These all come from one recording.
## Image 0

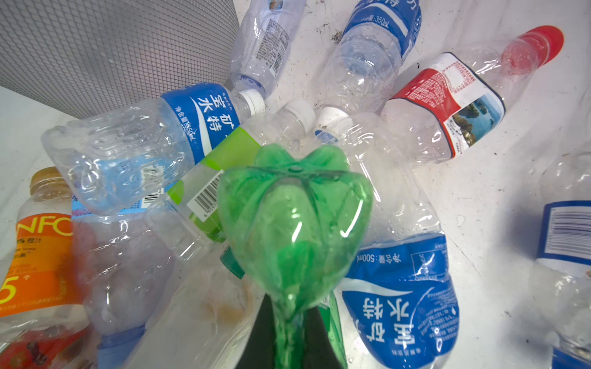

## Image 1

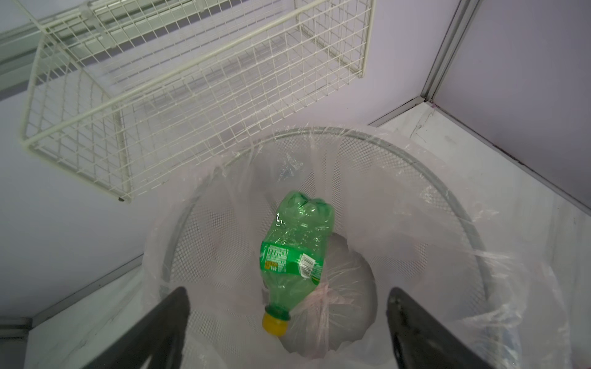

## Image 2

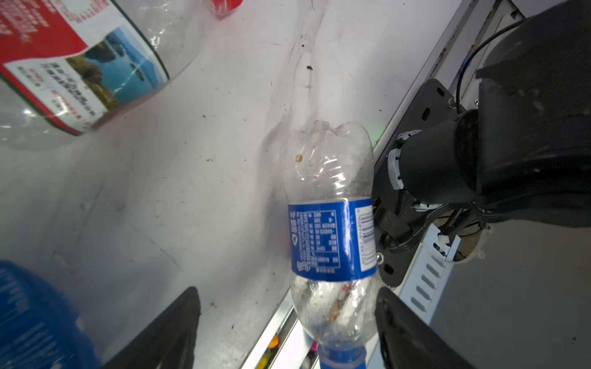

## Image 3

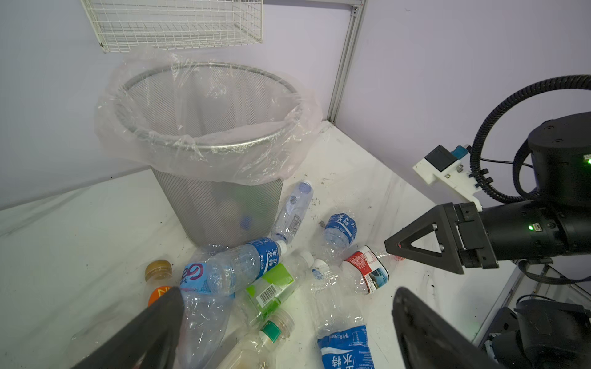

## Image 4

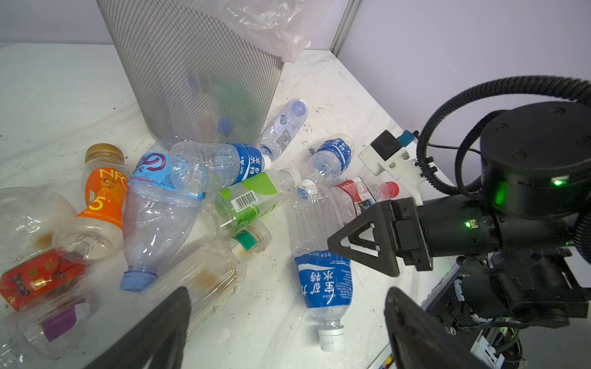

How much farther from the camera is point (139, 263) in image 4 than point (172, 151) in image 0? 6.5cm.
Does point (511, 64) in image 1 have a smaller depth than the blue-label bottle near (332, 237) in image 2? No.
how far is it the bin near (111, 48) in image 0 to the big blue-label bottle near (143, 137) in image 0 5.6cm.
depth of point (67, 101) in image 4 34.9cm.
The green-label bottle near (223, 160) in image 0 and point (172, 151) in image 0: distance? 4.0cm.
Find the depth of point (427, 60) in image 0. 22.6cm.
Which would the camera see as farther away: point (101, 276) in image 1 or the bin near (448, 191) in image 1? Point (101, 276) in image 1.
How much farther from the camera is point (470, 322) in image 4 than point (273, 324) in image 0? 26.5cm.
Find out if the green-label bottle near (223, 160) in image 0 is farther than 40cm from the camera No.
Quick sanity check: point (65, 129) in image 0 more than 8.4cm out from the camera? Yes.
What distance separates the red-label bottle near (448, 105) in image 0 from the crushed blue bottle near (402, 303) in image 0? 14.4cm.
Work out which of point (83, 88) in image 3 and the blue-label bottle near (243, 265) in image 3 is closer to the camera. The blue-label bottle near (243, 265) in image 3.
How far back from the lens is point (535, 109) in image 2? 8.7cm.
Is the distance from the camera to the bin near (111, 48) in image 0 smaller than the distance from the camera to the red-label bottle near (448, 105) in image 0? Yes.
